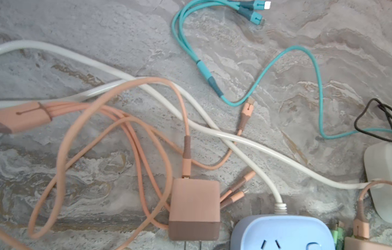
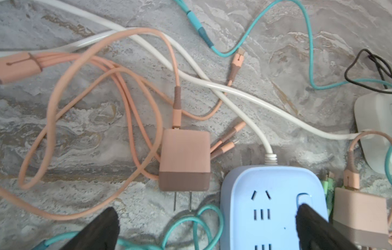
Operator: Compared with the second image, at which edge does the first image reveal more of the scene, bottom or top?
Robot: top
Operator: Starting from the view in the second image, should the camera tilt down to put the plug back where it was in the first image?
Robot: no
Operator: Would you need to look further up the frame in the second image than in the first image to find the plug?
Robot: yes
